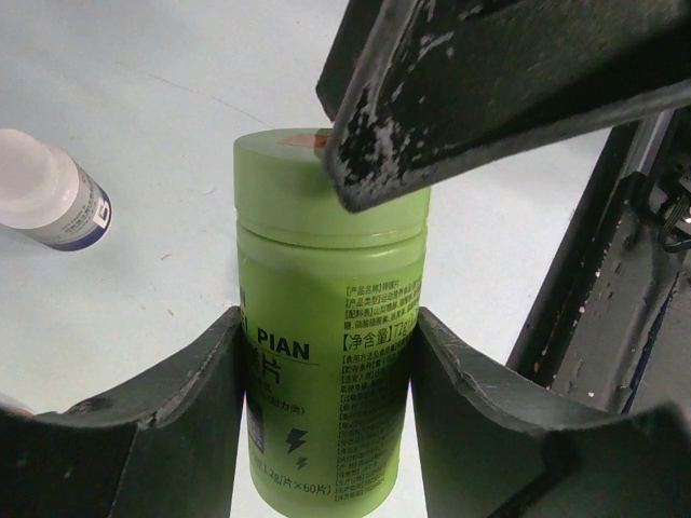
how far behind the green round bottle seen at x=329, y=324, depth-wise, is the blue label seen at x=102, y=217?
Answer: 18.2 cm.
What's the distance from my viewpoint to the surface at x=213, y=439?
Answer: 9.8 cm.
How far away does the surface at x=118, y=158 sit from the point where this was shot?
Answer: 31.8 cm.
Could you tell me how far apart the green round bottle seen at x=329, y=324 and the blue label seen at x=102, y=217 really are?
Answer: 23.9 cm.
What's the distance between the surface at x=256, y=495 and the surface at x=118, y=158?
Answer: 24.3 cm.
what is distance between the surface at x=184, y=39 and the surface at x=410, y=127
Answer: 33.1 cm.
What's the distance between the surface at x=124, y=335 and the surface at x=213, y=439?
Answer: 22.9 cm.
